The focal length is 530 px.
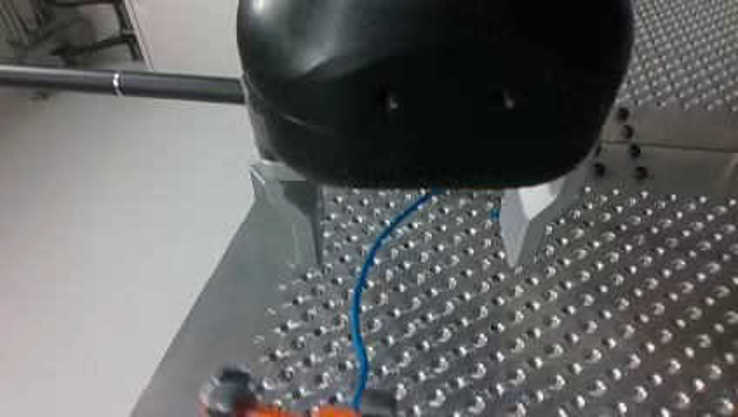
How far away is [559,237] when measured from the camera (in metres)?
0.358

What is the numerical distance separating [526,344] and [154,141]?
1663 millimetres

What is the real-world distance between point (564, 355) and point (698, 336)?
0.254ft

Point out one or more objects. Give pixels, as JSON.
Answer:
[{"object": "blue cable", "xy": [357, 296]}]

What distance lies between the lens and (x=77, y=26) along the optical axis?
6.672 feet

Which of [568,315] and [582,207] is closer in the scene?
[568,315]

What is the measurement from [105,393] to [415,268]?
97.4cm

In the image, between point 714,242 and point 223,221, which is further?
point 223,221

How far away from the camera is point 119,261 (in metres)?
1.339

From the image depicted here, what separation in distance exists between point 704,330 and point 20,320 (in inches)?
53.24

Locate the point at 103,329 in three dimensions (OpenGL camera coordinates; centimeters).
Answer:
(-60.6, -23.3, -118.6)

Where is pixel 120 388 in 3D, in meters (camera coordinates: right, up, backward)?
(-0.515, -0.332, -1.077)

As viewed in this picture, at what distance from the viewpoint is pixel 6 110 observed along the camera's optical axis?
1.908 meters

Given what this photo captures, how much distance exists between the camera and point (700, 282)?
0.324 m

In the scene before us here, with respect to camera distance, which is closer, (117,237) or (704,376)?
(704,376)

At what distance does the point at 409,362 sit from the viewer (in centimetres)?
28.7

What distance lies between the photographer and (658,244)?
35.0 centimetres

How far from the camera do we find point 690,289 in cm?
32.2
